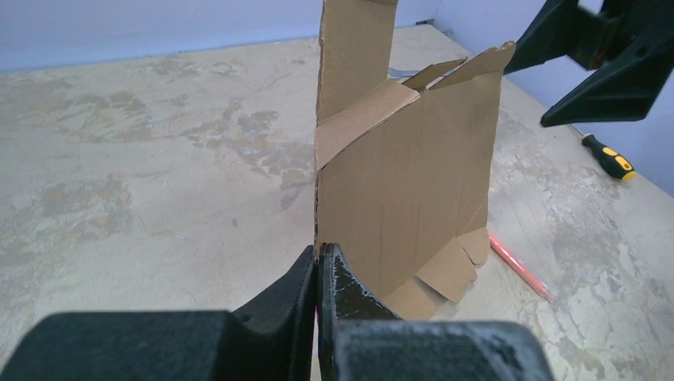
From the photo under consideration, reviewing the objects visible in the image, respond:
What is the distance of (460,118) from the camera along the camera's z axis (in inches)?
11.61

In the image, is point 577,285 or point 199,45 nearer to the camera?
point 577,285

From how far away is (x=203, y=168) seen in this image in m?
0.392

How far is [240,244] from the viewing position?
34.0 cm

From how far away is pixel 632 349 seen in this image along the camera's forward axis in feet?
1.162

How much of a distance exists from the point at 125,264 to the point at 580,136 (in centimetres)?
72.2

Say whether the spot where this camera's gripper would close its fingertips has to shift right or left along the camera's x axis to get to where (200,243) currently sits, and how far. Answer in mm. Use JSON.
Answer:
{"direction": "left", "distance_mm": 130}

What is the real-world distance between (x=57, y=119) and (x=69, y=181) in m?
0.104

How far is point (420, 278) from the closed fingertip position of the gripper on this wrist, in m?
0.219

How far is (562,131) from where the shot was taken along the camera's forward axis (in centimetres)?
61.4

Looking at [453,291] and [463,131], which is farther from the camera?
[453,291]

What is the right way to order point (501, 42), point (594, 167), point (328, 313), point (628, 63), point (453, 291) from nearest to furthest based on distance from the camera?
point (328, 313), point (628, 63), point (453, 291), point (594, 167), point (501, 42)

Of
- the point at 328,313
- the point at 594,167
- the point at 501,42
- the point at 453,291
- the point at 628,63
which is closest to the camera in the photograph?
the point at 328,313

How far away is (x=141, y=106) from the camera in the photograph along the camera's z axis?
43.6 cm

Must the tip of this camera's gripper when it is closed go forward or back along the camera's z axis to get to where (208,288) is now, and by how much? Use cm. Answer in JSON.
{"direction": "forward", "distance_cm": 15.7}

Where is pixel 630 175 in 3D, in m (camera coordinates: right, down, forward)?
(0.455, -0.029, 0.533)

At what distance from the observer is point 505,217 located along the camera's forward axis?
44.2 cm

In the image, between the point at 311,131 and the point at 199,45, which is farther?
the point at 199,45

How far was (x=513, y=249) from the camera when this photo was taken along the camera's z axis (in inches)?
16.11

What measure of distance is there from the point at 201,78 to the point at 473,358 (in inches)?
21.60

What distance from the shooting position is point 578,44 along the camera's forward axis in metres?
0.337

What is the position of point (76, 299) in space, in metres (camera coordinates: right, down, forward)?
(-0.218, 0.087, 0.277)

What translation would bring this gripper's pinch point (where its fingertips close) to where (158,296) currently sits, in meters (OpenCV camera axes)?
(-0.150, 0.065, 0.144)

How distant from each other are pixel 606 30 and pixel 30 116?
23.75 inches

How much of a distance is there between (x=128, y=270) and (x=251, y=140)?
0.206 m

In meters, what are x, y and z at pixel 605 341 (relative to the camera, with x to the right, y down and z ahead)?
(0.275, 0.155, 0.353)

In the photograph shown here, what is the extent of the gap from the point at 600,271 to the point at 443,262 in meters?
0.219
